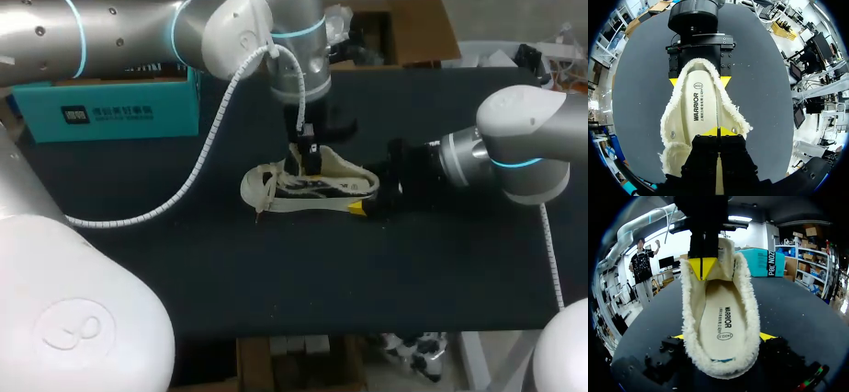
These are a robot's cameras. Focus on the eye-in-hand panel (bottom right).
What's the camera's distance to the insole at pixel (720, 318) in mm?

111

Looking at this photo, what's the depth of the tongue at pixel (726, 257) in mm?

125

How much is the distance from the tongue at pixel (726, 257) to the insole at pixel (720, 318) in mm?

94

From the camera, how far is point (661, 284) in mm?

2605

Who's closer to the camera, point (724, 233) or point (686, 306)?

point (686, 306)

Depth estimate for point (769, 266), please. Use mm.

379

